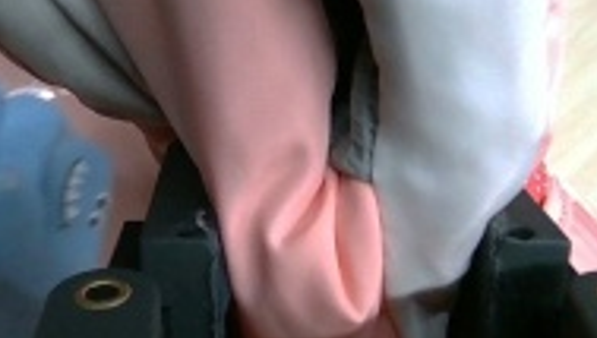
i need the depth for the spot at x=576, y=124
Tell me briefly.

Roughly 15.9 in from the viewpoint.

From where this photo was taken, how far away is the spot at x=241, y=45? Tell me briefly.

Roughly 2.9 in.

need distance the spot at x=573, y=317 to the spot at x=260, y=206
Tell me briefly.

approx 1.4 in

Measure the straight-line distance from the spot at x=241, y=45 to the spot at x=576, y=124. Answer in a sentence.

It's about 14.5 in.

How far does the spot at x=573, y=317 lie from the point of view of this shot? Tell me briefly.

About 2.9 in.

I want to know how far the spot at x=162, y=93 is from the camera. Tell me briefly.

Depth: 3.2 in.

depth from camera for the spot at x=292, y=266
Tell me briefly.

Around 3.0 in.

